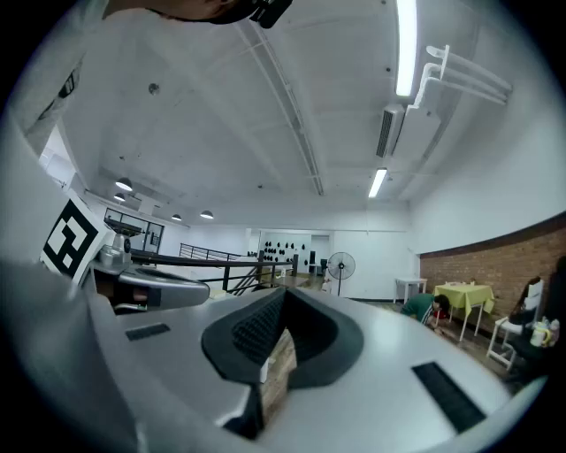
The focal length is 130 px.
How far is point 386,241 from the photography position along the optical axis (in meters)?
3.375

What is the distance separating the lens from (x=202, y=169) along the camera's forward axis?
3757 mm

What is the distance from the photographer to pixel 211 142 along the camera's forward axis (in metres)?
2.640

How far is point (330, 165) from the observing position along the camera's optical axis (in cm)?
311.8

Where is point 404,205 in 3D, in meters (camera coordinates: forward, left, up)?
(3.326, -3.613, 0.539)

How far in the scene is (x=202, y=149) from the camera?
2860 mm

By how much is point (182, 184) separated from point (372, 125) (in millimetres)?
6448

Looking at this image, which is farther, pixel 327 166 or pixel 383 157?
pixel 327 166

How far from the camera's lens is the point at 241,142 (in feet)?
8.727

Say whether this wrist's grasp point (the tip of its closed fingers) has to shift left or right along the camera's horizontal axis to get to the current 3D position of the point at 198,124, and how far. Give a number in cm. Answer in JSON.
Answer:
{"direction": "left", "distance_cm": 187.2}

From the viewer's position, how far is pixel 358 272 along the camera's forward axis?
346.8 cm

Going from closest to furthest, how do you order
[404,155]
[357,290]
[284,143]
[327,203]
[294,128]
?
1. [404,155]
2. [294,128]
3. [284,143]
4. [357,290]
5. [327,203]

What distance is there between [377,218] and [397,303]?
253.1cm

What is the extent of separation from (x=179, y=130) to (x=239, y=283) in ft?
14.258

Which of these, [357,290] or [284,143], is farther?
[357,290]

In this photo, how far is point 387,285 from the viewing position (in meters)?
3.021

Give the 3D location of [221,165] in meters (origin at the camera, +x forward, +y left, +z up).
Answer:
(3.568, 1.970, 1.711)

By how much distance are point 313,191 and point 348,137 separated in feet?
8.187

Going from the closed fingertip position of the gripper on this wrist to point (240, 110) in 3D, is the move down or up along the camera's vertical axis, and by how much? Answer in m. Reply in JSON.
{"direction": "up", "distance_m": 2.096}

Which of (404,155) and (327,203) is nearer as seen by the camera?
(404,155)

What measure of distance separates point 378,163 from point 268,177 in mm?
3056

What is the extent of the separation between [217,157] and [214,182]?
5.205ft

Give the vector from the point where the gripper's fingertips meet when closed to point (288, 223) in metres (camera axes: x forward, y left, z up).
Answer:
(4.599, -0.051, 0.045)

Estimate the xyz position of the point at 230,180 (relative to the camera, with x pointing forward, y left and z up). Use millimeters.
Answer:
(4328, 1994, 1507)

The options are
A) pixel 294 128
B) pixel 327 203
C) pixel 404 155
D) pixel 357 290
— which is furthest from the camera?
pixel 327 203

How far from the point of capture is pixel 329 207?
429.2 centimetres

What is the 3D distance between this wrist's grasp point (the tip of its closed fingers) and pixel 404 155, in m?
2.523
